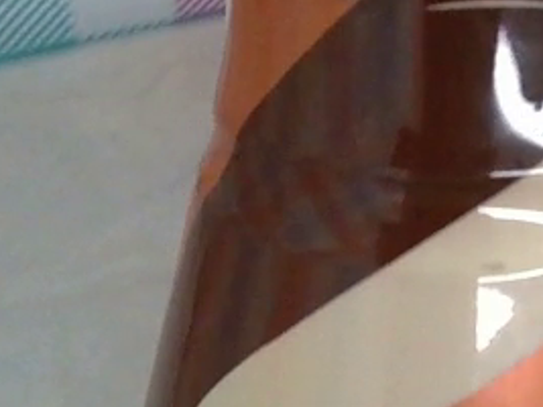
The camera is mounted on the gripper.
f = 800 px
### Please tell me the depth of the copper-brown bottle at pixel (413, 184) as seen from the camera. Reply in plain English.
Estimated at 58 mm.

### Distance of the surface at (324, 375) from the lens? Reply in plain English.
Looks like 58 mm.

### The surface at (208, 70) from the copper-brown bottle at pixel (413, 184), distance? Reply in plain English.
Just about 641 mm.

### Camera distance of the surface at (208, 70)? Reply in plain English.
The camera is 686 mm from the surface at (208, 70).

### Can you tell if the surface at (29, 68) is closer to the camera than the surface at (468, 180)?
No

